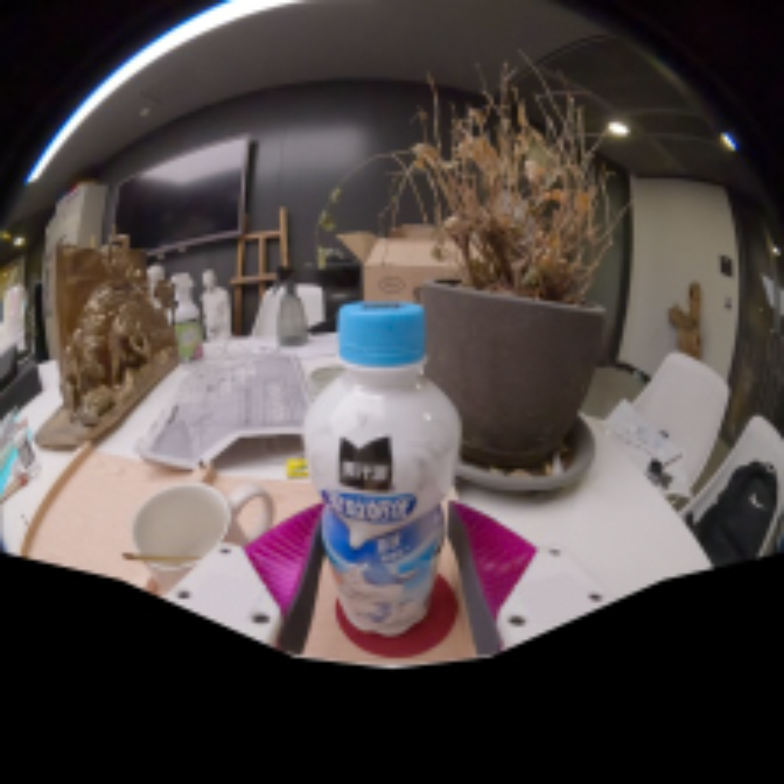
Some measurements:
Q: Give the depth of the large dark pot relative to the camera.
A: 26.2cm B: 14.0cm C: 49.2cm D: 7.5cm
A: A
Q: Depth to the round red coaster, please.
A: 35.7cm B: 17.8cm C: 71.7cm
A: B
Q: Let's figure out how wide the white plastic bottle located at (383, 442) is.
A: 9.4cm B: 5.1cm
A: B
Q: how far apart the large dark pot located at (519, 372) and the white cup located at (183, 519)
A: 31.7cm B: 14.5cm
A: A
